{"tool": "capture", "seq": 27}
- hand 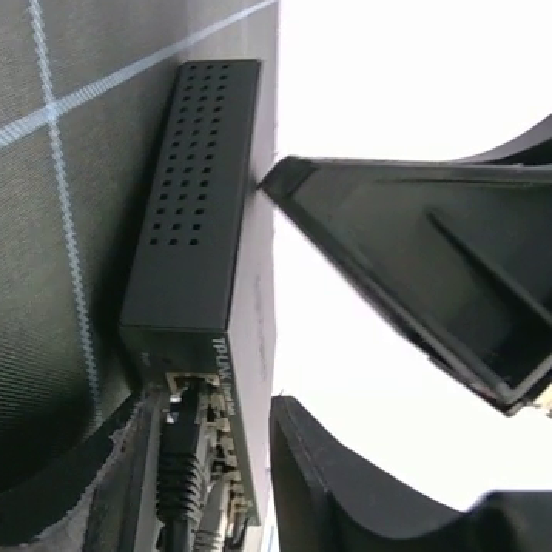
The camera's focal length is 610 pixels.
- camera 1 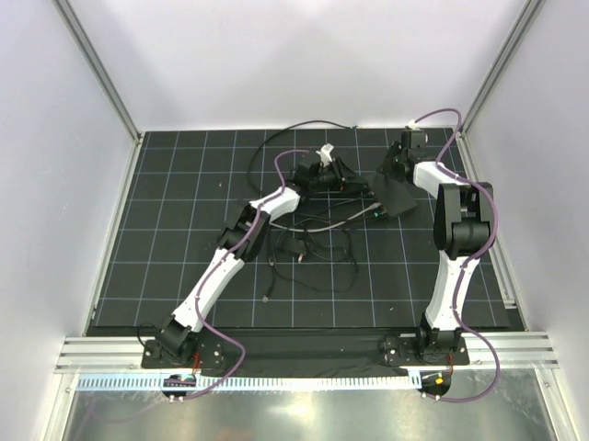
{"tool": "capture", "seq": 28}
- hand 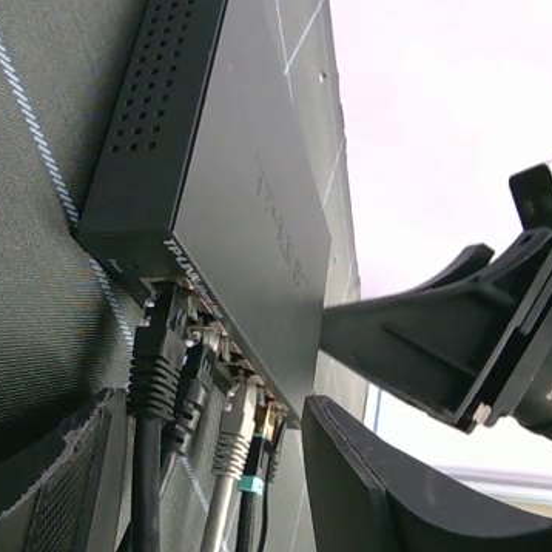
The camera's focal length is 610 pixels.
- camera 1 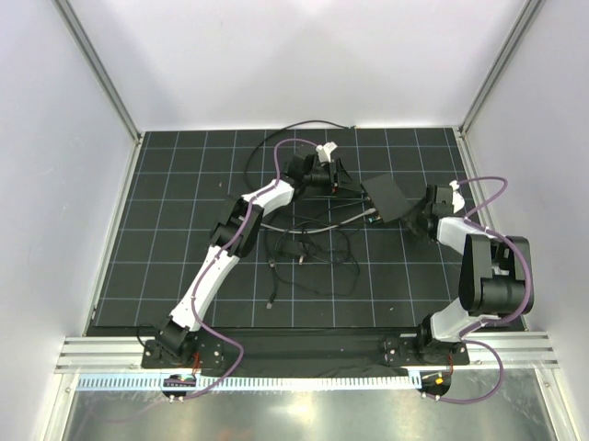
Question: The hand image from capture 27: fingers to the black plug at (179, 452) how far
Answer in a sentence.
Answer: Measured from the fingertips, the black plug at (179, 452) is 1.7 cm away.

